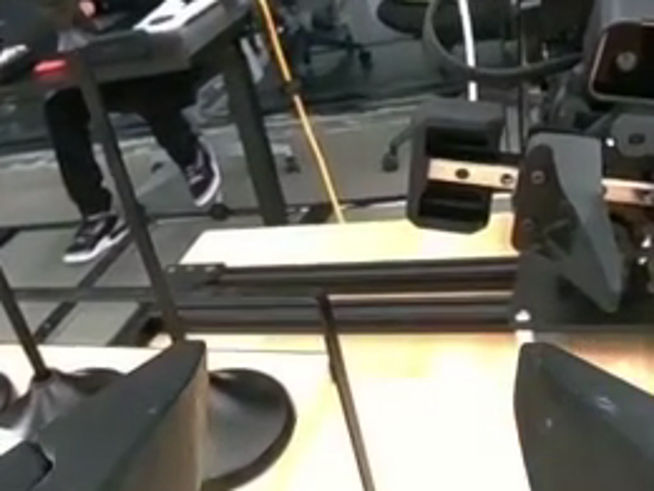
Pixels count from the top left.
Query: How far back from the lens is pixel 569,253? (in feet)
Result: That's 1.1 feet.
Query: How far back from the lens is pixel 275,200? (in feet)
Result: That's 7.9 feet.
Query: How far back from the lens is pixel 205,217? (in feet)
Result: That's 9.5 feet.
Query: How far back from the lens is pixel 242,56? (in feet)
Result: That's 7.4 feet.
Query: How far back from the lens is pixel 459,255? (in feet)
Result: That's 2.3 feet.
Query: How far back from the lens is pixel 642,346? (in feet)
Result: That's 1.8 feet.
